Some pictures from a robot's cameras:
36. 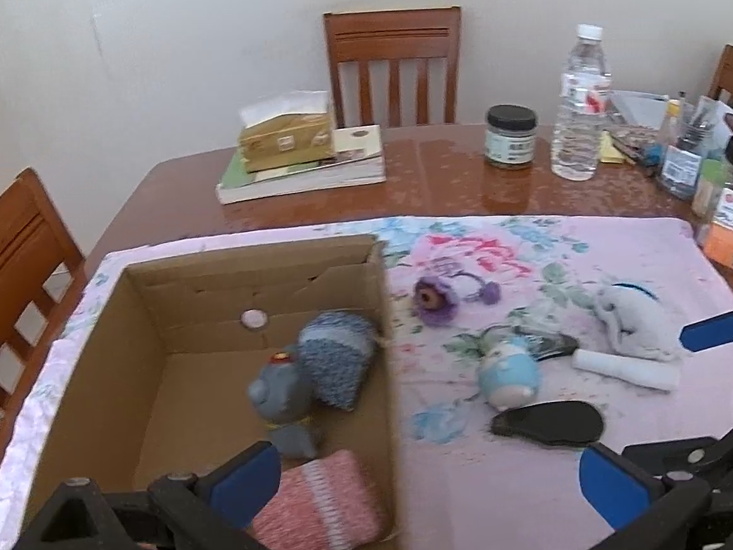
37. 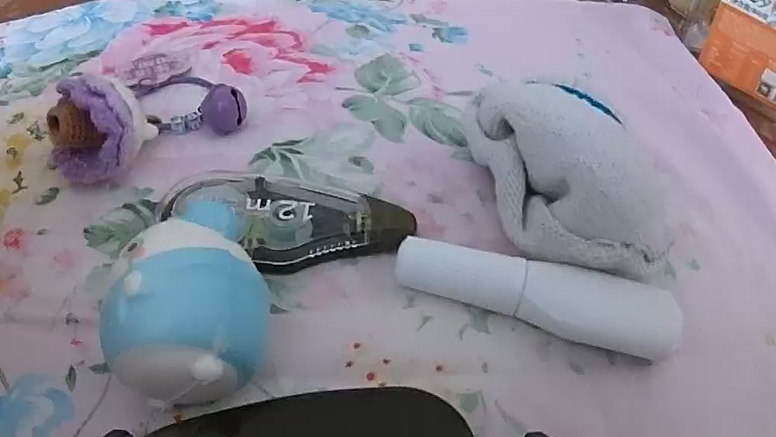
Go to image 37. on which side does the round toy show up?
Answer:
left
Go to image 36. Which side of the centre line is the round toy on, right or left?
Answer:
right
